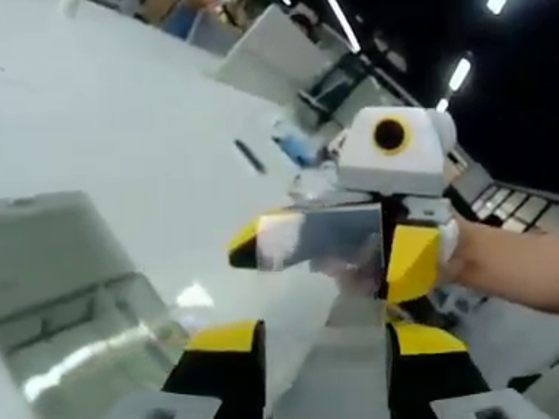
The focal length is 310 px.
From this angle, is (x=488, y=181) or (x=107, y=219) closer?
(x=107, y=219)

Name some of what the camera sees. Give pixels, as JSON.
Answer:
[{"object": "divider", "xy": [317, 291]}, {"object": "clear guide fixture", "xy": [57, 288]}, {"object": "white table", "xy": [16, 98]}]

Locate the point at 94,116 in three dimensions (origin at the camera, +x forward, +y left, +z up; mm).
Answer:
(431, 313, 146)

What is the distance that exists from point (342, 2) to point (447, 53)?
6.857ft

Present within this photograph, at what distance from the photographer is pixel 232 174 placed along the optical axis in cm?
65.5

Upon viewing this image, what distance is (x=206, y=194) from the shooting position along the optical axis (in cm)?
52.6

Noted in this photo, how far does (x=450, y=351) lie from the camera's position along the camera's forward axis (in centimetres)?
7.6

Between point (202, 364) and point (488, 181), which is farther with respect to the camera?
point (488, 181)

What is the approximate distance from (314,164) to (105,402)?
3.534 feet

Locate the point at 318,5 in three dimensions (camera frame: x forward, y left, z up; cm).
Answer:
(469.5, -60.8, 367.8)

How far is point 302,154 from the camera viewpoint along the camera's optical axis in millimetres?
1137

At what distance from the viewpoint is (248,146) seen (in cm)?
84.3

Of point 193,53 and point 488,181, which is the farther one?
point 488,181

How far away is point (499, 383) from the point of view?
4.814 feet

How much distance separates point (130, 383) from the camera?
8.66 inches

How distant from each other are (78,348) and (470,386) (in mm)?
279

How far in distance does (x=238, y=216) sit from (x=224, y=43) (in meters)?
1.25

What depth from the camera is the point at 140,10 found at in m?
3.29
